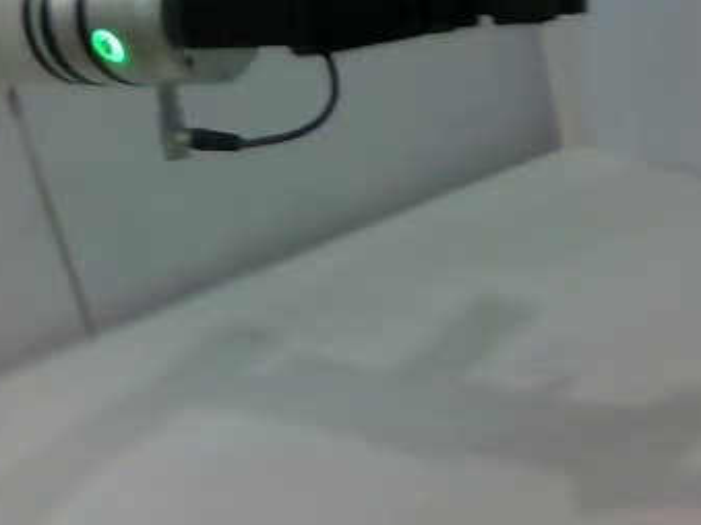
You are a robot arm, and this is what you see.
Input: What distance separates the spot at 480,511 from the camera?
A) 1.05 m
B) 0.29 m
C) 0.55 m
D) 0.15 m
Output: C
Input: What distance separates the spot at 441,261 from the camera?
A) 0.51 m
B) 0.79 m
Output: B
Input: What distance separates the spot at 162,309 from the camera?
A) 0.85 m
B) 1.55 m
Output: A
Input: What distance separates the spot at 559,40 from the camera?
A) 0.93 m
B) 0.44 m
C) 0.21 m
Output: A
